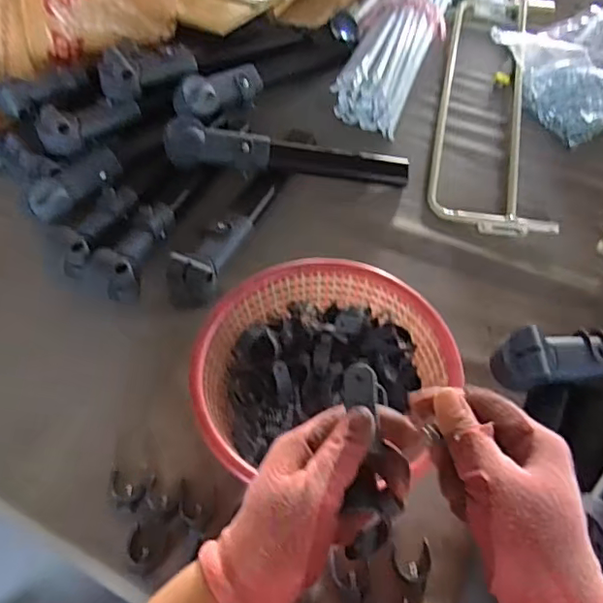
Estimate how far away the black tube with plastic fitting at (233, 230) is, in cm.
80.8
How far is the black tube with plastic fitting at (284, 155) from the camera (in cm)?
88.3
